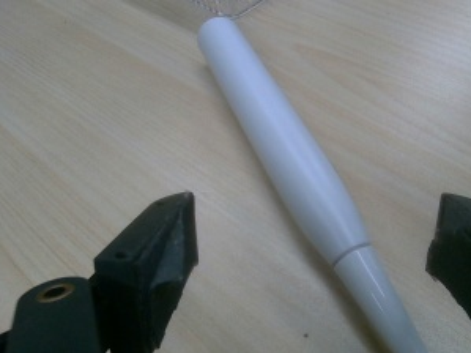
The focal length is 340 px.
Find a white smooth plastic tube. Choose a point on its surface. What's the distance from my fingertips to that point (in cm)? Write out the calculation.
Where the fingertips would meet: pixel (310, 208), depth ≈ 11.2 cm
White smooth plastic tube: pixel (304, 178), depth ≈ 13.6 cm
Ahead = object depth − fingertip depth = 13.6 − 11.2 = 2.4 cm
Right of the fingertips ≈ 0.0 cm
Down from the fingertips ≈ -1.1 cm
Straight-line distance = √(ahead² + right² + down²) = √(2.4² + 0.0² + (-1.1)²) = 2.6 cm
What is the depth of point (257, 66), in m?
0.171
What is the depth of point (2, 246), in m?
0.145
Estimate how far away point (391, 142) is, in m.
0.169
